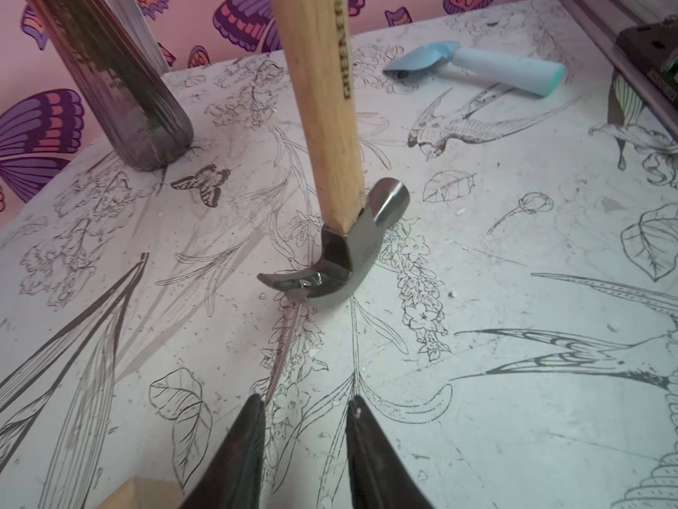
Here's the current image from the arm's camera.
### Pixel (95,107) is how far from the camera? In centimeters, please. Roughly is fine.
Around 30 centimeters.

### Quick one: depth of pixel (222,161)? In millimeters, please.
Around 336 millimeters.

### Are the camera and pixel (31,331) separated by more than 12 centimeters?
Yes.

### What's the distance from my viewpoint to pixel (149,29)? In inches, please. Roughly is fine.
Around 22 inches.

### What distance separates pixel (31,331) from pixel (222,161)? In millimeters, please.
Around 243 millimeters.

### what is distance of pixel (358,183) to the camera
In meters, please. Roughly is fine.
Around 0.15 meters.

